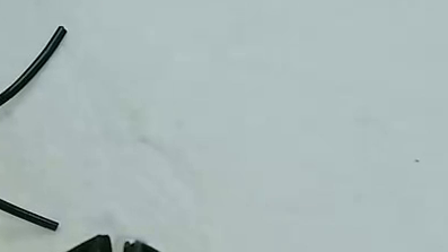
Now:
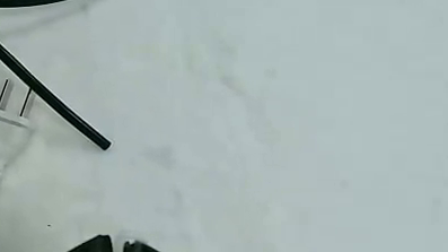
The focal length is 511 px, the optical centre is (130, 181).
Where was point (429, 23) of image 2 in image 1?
[299, 41]
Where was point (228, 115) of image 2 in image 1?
[152, 170]
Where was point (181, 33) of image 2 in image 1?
[94, 111]
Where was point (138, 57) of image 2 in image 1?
[63, 142]
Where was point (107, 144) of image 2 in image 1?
[55, 224]
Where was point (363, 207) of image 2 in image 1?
[290, 217]
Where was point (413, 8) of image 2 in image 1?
[282, 33]
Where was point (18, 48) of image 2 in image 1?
out of view
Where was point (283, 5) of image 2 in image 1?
[173, 63]
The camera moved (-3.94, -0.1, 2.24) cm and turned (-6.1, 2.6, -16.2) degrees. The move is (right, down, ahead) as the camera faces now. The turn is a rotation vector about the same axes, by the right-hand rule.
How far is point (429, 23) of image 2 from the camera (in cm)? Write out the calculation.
Match in image 1: (299, 41)
Lens distortion: small
Without the rotation = (299, 41) rotated by (6.1, -2.6, 16.2) degrees = (319, 35)
Parallax in x = 319 - 429 = -110 px
Pixels from centre = 319 - 130 = 189 px
Depth = (focal length × move right - pixels from centre × move ahead) / parallax = (511 × (-3.94) - 189 × 2.24) / (-110) = (-2013.34 - 423.36) / (-110) = -2436.7 / (-110) = 22.2 cm
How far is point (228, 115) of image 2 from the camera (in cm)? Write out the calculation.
Match in image 1: (152, 170)
Lens distortion: small
Without the rotation = (152, 170) rotated by (6.1, -2.6, 16.2) degrees = (139, 119)
Parallax in x = 139 - 228 = -89 px
Pixels from centre = 139 - 130 = 9 px
Depth = (focal length × move right - pixels from centre × move ahead) / parallax = (511 × (-3.94) - 9 × 2.24) / (-89) = (-2013.34 - 20.16) / (-89) = -2033.5 / (-89) = 22.8 cm
